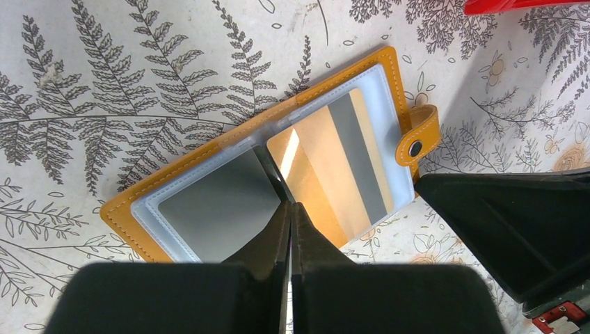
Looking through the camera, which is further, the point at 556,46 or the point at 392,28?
the point at 556,46

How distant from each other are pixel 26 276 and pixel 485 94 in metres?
0.27

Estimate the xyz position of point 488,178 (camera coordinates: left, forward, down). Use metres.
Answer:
(-0.105, 0.162, 0.005)

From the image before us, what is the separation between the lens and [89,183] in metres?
0.13

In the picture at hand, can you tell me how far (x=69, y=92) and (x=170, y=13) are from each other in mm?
49

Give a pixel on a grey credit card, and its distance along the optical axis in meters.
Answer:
[211,202], 0.138 meters

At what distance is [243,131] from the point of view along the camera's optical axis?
0.14 meters

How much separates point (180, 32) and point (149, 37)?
12mm

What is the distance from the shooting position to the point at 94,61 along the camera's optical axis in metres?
0.11

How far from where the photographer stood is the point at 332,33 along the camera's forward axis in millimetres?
140

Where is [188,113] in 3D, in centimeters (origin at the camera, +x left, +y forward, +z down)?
(4.7, 13.0, -2.5)

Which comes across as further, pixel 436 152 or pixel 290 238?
pixel 436 152

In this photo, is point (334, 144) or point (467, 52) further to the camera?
point (467, 52)

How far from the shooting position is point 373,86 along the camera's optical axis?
0.487 feet

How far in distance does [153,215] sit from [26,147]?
2.07 inches

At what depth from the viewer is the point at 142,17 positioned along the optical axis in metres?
0.11

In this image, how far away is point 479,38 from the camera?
173mm

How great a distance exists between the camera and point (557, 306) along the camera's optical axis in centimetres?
13.2
